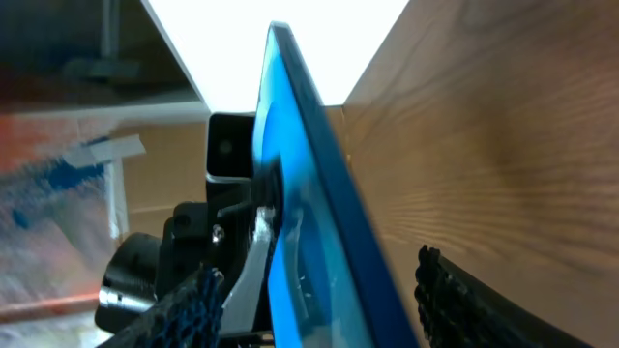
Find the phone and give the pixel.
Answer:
[309, 222]

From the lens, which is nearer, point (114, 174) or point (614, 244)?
point (614, 244)

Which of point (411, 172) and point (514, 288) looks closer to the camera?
point (514, 288)

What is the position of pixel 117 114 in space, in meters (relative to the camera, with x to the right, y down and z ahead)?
(-0.485, -0.149, 0.800)

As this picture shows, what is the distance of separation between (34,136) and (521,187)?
1.01m

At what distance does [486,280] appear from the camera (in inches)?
13.49

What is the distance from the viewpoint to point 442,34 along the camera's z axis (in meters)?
0.36

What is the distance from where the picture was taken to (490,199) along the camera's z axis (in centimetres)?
32.2

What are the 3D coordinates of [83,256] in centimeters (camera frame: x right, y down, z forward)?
(-55.6, 21.0, 77.5)

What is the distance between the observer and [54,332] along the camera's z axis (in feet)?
2.52

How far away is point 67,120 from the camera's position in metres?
0.78

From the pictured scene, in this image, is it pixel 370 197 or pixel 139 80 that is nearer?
pixel 370 197

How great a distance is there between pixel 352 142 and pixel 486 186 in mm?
488

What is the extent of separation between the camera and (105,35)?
2.600 ft

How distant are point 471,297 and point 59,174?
96.4 cm

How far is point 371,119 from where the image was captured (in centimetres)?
64.1

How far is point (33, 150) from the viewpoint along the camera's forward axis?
771mm

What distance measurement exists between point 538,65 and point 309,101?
239 mm
